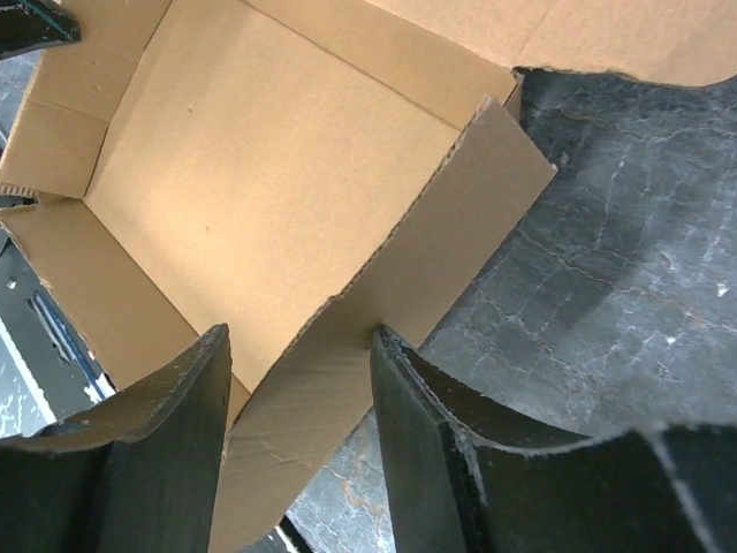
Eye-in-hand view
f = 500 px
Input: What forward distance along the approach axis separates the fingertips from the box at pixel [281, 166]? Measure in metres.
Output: 0.142 m.
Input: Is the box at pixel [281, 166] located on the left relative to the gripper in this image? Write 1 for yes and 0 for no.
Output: 1
